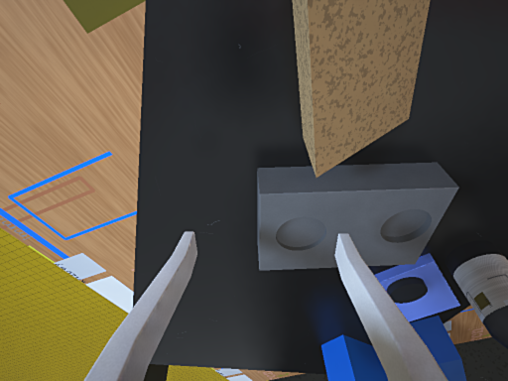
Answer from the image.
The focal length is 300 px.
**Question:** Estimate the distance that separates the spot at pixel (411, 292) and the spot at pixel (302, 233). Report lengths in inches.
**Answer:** 6.0 inches

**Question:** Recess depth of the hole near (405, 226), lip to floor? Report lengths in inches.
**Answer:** 0.2 inches

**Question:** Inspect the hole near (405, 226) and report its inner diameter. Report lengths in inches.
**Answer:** 1.3 inches

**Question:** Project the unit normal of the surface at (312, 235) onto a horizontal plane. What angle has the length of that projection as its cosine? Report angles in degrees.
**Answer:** 90 deg

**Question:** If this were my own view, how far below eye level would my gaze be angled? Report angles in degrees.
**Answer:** 49 deg

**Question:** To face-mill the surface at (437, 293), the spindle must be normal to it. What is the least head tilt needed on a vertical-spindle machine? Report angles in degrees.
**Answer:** 0 deg

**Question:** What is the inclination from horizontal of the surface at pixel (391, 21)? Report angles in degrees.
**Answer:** 33 deg

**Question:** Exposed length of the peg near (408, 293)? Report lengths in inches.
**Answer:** 0.3 inches

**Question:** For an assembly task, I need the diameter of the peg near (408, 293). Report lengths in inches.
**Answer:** 1.4 inches

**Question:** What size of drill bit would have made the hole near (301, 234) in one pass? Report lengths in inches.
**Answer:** 1.4 inches

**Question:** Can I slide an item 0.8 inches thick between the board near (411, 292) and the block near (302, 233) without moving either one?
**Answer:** yep

